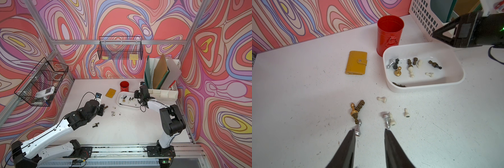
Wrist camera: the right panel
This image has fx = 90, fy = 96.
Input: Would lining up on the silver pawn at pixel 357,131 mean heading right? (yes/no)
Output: No
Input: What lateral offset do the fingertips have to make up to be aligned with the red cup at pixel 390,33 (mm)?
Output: 71 mm right
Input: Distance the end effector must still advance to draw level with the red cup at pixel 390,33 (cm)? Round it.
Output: 29 cm
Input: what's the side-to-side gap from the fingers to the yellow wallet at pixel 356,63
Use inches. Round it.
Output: 2 in left
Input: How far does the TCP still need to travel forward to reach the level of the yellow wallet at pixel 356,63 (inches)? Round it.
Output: 12 in
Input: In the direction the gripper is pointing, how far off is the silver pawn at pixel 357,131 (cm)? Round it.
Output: 12 cm
